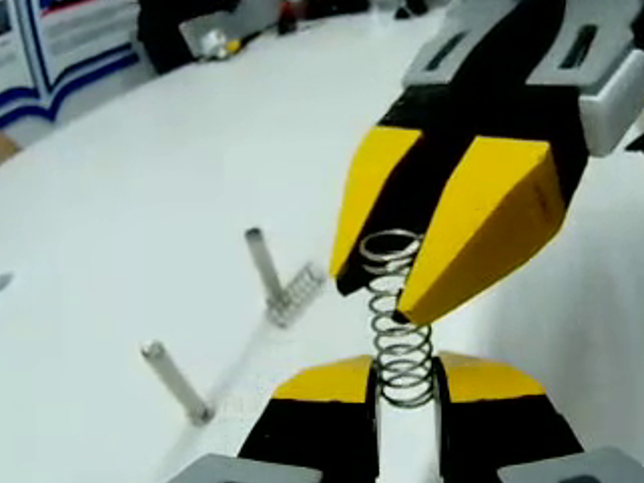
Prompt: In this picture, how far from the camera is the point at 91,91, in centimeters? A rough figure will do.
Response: Approximately 203 cm

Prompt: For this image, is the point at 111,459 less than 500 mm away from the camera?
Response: Yes

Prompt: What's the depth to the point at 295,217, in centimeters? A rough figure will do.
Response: Approximately 37 cm

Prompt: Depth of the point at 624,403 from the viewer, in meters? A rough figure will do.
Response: Approximately 0.16 m

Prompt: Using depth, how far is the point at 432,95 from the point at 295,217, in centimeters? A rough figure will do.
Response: Approximately 26 cm

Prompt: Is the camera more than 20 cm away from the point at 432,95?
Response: No

